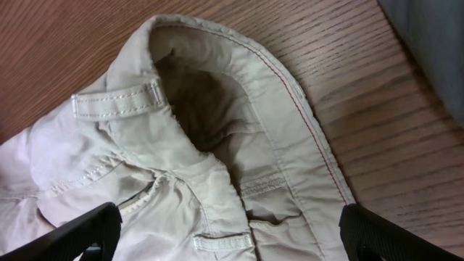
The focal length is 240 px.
right shift needed to reach the waistband near (217,145)? (yes/no)
Answer:
No.
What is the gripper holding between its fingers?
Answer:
The gripper's fingers are apart and don't appear to be holding anything.
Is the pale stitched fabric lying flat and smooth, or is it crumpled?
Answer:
Crumpled
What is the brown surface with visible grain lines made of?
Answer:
Wood
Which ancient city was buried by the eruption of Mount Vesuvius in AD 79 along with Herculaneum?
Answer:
Pompeii
how far do I still have to push forward to be even with the waistband near (217,145)
In meters, please.
Answer:
0.092
